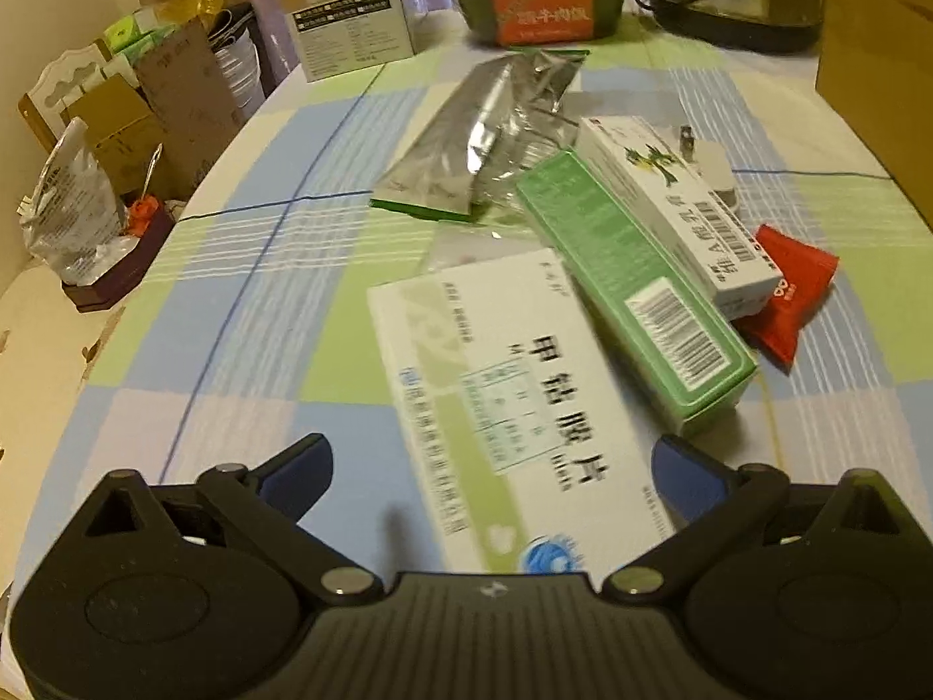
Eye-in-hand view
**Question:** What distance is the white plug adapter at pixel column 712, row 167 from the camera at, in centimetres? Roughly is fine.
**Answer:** I'd say 26 centimetres.

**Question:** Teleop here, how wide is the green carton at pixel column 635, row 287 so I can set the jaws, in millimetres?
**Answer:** Close to 32 millimetres.

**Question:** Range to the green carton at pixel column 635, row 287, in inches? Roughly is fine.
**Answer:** Roughly 6 inches from the viewpoint.

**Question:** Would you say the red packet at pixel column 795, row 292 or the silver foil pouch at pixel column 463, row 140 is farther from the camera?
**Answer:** That would be the silver foil pouch.

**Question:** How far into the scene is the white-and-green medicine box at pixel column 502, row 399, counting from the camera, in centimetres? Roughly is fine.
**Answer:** Around 15 centimetres.

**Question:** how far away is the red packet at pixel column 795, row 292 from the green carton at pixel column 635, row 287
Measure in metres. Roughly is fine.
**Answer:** It comes to 0.11 metres.

